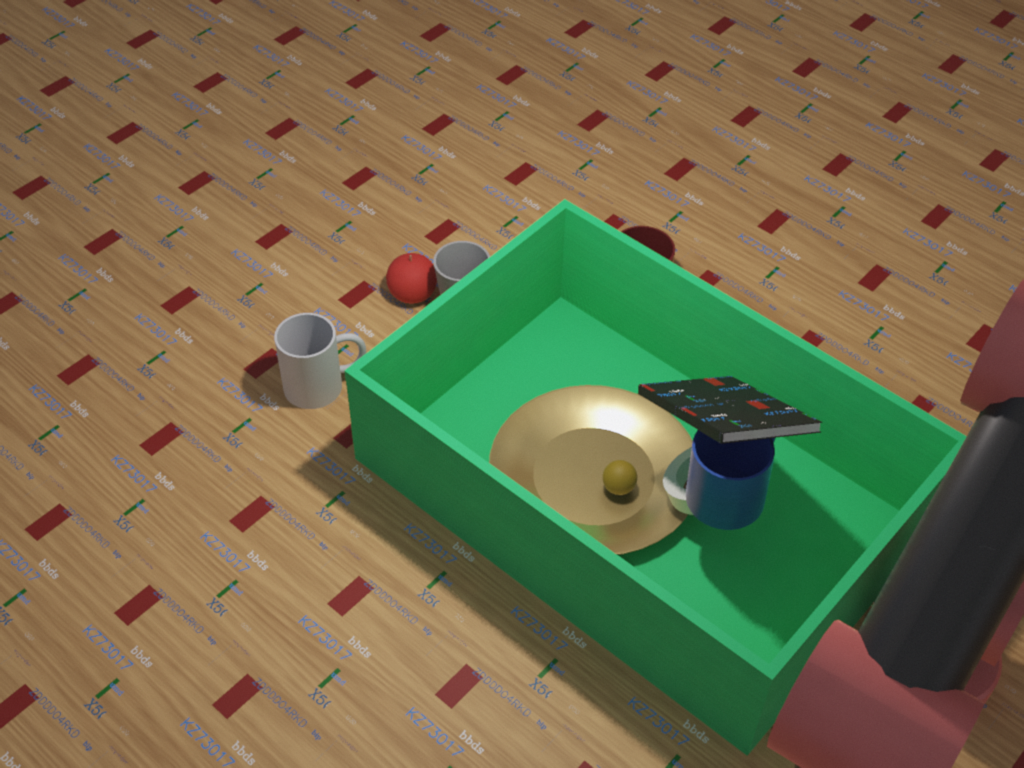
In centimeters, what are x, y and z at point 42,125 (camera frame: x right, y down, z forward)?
(-73.4, -40.4, 213.5)

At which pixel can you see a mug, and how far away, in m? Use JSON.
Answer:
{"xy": [727, 493], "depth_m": 1.494}

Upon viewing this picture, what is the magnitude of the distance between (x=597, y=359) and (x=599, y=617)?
1.410 ft

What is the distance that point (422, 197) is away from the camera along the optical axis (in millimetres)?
2038

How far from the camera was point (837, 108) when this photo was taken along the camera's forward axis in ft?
7.178

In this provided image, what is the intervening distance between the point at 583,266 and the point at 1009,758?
79.6 centimetres

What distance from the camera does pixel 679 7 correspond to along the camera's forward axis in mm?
2362

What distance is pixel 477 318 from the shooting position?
5.737ft

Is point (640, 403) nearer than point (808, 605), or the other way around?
point (808, 605)

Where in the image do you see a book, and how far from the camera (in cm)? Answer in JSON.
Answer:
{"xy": [729, 409], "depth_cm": 151.5}

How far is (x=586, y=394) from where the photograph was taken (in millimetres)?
1765

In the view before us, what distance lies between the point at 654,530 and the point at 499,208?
617mm

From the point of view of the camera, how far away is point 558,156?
6.898 ft

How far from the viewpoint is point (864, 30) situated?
7.631 ft

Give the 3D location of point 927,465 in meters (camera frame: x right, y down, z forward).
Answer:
(0.485, 0.095, 1.593)

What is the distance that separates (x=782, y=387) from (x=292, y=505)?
2.037 ft

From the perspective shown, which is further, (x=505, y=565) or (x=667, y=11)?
(x=667, y=11)

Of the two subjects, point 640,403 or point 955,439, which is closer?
point 955,439

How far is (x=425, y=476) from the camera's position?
1609mm
